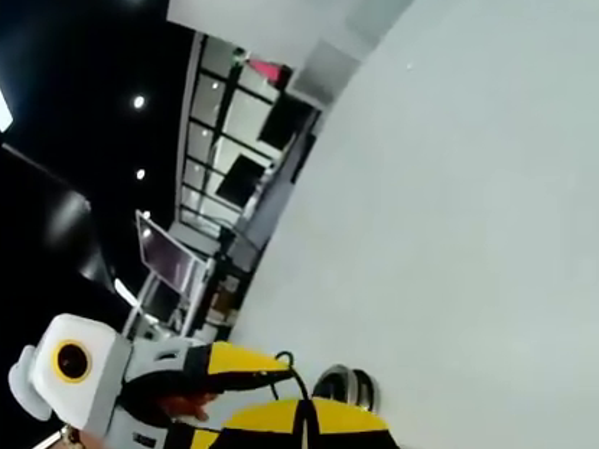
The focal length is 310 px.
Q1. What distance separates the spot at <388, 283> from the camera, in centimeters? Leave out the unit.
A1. 19

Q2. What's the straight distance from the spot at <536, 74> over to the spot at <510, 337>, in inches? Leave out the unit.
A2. 6

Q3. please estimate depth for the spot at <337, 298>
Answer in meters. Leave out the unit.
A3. 0.25

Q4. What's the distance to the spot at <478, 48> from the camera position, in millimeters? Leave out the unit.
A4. 212

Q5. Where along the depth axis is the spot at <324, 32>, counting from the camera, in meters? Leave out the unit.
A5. 2.15

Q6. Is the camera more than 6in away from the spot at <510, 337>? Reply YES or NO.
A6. NO

